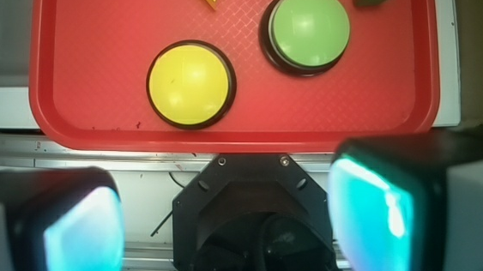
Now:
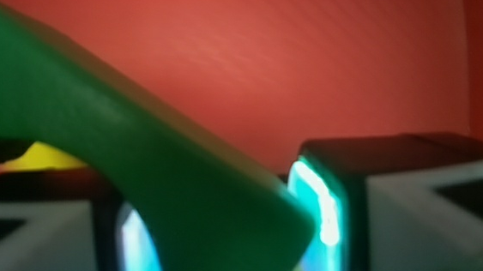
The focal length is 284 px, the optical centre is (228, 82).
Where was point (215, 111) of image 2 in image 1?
out of view
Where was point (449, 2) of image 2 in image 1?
out of view
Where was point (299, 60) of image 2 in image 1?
out of view
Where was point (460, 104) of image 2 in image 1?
out of view
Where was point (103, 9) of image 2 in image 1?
out of view
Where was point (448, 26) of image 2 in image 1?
out of view
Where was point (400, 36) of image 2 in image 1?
out of view
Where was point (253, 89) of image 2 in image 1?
out of view
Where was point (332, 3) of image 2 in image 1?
out of view
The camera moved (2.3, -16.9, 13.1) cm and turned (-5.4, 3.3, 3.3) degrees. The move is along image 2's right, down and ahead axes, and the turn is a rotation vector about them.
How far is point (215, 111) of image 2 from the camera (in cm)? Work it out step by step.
In image 1: out of view, so can't triangulate
Depth by eye ≈ 14.7 cm
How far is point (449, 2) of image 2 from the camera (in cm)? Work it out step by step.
In image 1: out of view, so can't triangulate
Depth by eye ≈ 15.5 cm
